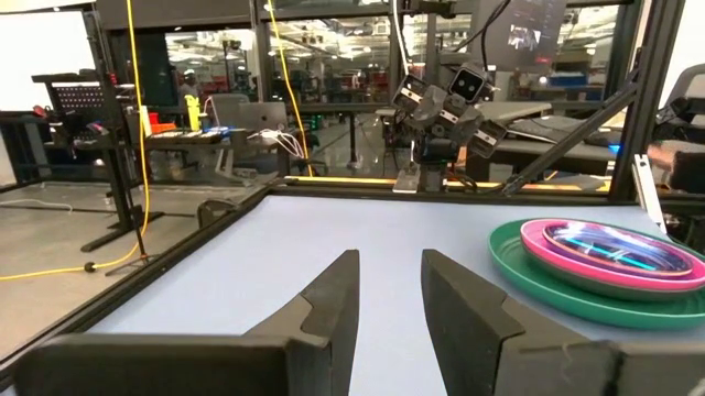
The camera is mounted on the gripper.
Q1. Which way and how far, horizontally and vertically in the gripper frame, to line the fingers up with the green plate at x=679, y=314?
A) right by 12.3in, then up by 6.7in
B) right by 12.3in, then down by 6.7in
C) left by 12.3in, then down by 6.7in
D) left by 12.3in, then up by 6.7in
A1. B) right by 12.3in, then down by 6.7in

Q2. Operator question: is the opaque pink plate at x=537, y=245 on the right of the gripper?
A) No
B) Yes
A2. B) Yes

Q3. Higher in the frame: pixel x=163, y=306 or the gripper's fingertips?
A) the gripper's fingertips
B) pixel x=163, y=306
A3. A) the gripper's fingertips

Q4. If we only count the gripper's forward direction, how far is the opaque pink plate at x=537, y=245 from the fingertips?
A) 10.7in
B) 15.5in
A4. A) 10.7in

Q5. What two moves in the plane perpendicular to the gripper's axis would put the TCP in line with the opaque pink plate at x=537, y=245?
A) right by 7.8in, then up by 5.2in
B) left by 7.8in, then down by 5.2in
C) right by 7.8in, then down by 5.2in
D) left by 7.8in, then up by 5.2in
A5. C) right by 7.8in, then down by 5.2in

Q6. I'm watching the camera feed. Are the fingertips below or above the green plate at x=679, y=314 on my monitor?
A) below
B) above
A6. B) above

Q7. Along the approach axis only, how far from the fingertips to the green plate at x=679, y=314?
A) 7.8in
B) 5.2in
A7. A) 7.8in

